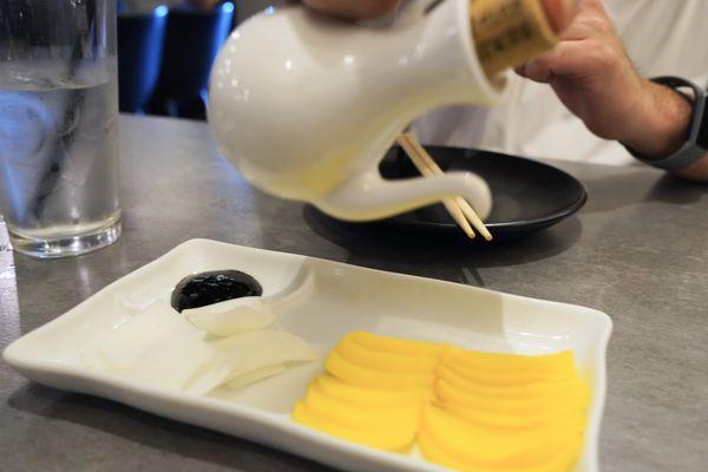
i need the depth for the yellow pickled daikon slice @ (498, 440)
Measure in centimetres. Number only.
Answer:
37.0
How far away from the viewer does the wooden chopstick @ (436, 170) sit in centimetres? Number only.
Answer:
54.0
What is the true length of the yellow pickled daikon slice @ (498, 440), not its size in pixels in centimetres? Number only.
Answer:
5.4
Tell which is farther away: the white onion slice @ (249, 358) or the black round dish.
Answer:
black round dish
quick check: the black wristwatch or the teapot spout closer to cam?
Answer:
teapot spout
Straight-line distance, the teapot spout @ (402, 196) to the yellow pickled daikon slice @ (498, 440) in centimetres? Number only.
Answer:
9.6
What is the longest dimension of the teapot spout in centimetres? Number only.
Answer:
6.5
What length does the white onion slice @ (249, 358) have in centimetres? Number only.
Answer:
5.0
